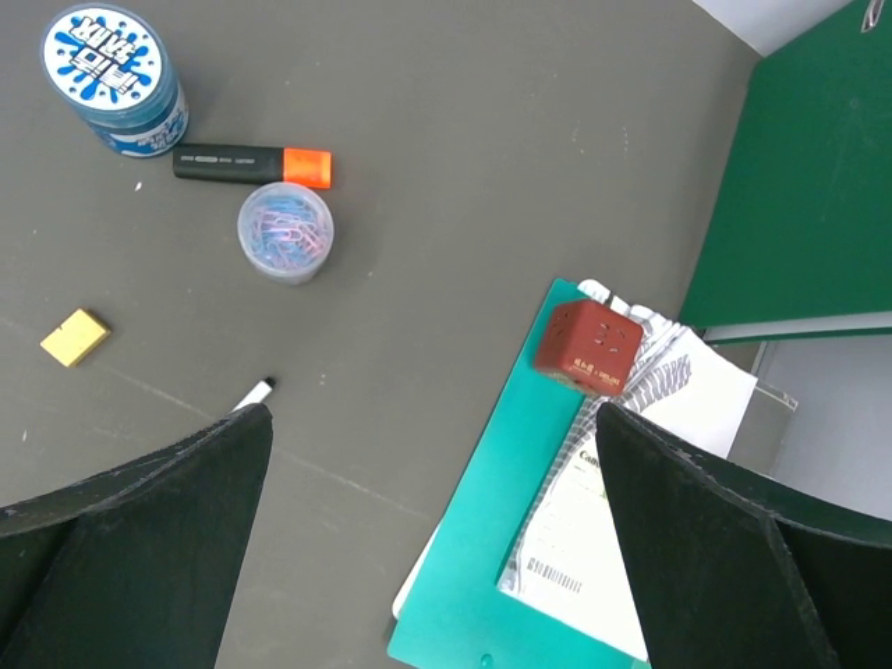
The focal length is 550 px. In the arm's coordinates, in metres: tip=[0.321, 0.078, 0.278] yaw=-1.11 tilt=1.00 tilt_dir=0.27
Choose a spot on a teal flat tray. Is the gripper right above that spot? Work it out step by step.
Teal flat tray: pixel (516, 516)
Where the gripper would land: (336, 399)
Gap right in the image ~ 0.142 m
Gap up in the image ~ -0.092 m
Image right, in the arm's axes = (cos(yaw), sin(yaw)) = (cos(-1.11), sin(-1.11)) = (0.445, -0.896)
Image up, in the arm's axes = (-sin(yaw), cos(yaw)) = (0.896, 0.445)
Move = gap right * image right + gap up * image up = 0.142 * (0.445, -0.896) + (-0.092) * (0.896, 0.445) = (-0.019, -0.168) m
Target = tip + move = (0.321, 0.078) + (-0.019, -0.168) = (0.302, -0.090) m
Length of the move = sqrt((-0.019)**2 + (-0.168)**2) = 0.169 m
Lined up (within 0.02 m)? 0.169 >= 0.02, so no
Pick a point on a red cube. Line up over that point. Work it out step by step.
Red cube: pixel (587, 344)
Where the gripper would land: (336, 399)
Gap right in the image ~ 0.169 m
Gap up in the image ~ 0.040 m
Image right, in the arm's axes = (cos(yaw), sin(yaw)) = (cos(-1.11), sin(-1.11)) = (0.445, -0.896)
Image up, in the arm's axes = (-sin(yaw), cos(yaw)) = (0.896, 0.445)
Move = gap right * image right + gap up * image up = 0.169 * (0.445, -0.896) + 0.040 * (0.896, 0.445) = (0.111, -0.134) m
Target = tip + move = (0.321, 0.078) + (0.111, -0.134) = (0.432, -0.056) m
Length of the move = sqrt(0.111**2 + (-0.134)**2) = 0.174 m
Lined up before the move (within 0.02 m)? 0.174 >= 0.02, so no
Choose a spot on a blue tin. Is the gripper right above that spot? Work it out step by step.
Blue tin: pixel (112, 70)
Where the gripper would land: (336, 399)
Gap right in the image ~ -0.138 m
Gap up in the image ~ 0.187 m
Image right, in the arm's axes = (cos(yaw), sin(yaw)) = (cos(-1.11), sin(-1.11)) = (0.445, -0.896)
Image up, in the arm's axes = (-sin(yaw), cos(yaw)) = (0.896, 0.445)
Move = gap right * image right + gap up * image up = -0.138 * (0.445, -0.896) + 0.187 * (0.896, 0.445) = (0.106, 0.207) m
Target = tip + move = (0.321, 0.078) + (0.106, 0.207) = (0.427, 0.285) m
Length of the move = sqrt(0.106**2 + 0.207**2) = 0.233 m
Lined up (within 0.02 m)? 0.233 >= 0.02, so no
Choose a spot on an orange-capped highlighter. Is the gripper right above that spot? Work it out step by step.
Orange-capped highlighter: pixel (251, 163)
Where the gripper would land: (336, 399)
Gap right in the image ~ -0.064 m
Gap up in the image ~ 0.163 m
Image right, in the arm's axes = (cos(yaw), sin(yaw)) = (cos(-1.11), sin(-1.11)) = (0.445, -0.896)
Image up, in the arm's axes = (-sin(yaw), cos(yaw)) = (0.896, 0.445)
Move = gap right * image right + gap up * image up = -0.064 * (0.445, -0.896) + 0.163 * (0.896, 0.445) = (0.118, 0.130) m
Target = tip + move = (0.321, 0.078) + (0.118, 0.130) = (0.439, 0.208) m
Length of the move = sqrt(0.118**2 + 0.130**2) = 0.176 m
Lined up (within 0.02 m)? 0.176 >= 0.02, so no
